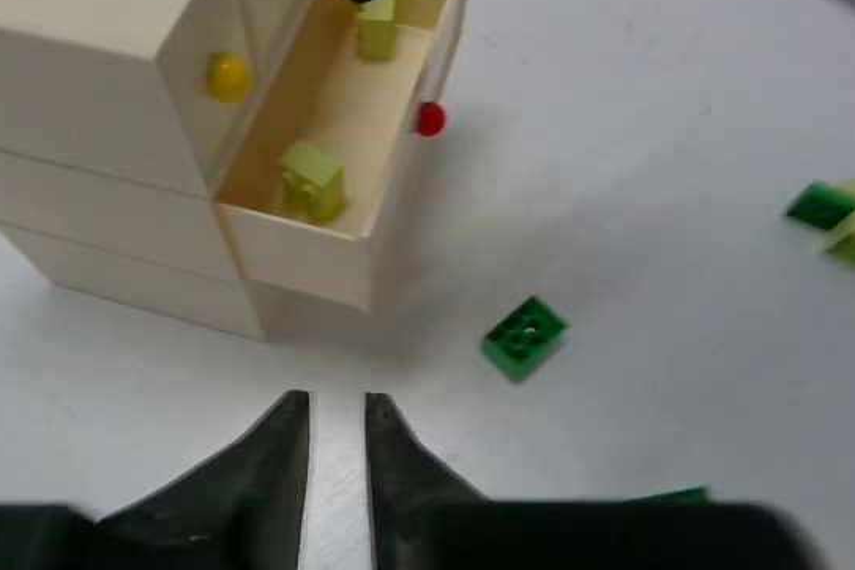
Q1. What's the left-right separation from the fingertips to the yellow knob at 229,76 in inches? Tell me briefly.
A1. Should be 1.9 in left.

Q2. How far is the fingertip position from the green brick at 516,345 in inches? Tell me briefly.
A2. I'd put it at 11.0 in.

Q3. how much further forward from the jaw tips to the yellow knob at 229,76
In inches, please. Tell me briefly.
A3. 6.3 in in the pointing direction.

Q4. what is distance of the red knob at 431,117 to the camera
In inches, please. Tell me briefly.
A4. 13.6 in.

Q5. Can you confirm the red knob at 431,117 lies to the right of the end effector? Write 1 for yes and 0 for no.
A5. 1

